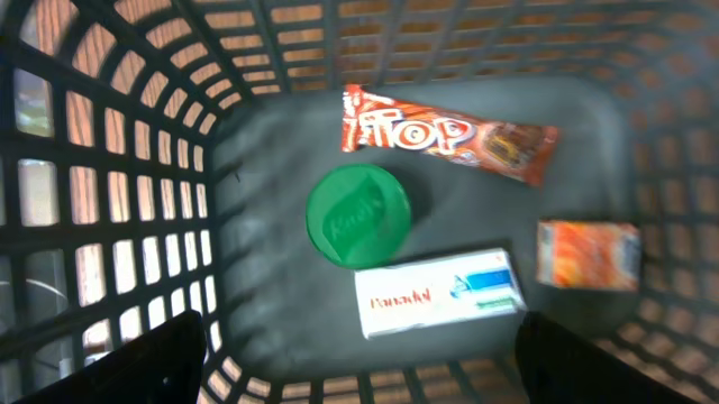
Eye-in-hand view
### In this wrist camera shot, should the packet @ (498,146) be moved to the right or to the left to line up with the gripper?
left

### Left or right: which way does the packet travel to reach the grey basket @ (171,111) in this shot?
left

